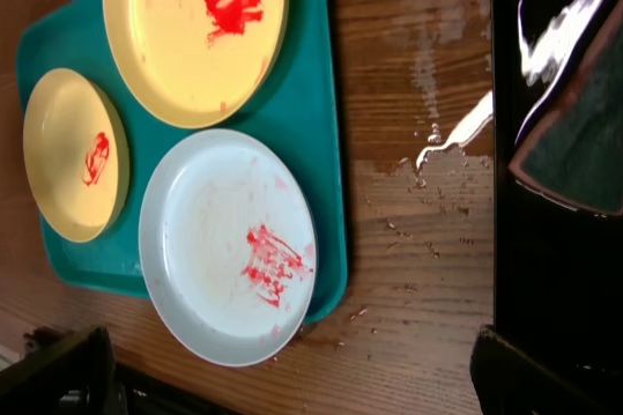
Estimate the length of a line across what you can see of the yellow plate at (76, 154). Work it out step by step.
Actual size ≈ 18.8 cm
Opposite edges: (61, 68), (90, 240)
Size in pixels = √((90 - 61)² + (240 - 68)²) = 174 px
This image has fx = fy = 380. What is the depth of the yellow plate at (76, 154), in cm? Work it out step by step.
Depth = focal length · actual size / size in pixels = 380 · 18.8 / 174 = 41.1 cm
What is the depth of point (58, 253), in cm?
47.6
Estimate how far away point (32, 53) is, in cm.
44.7
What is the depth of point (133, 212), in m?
0.394
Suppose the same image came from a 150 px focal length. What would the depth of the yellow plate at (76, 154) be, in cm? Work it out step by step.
Depth = focal length · actual size / size in pixels = 150 · 18.8 / 174 = 16.2 cm
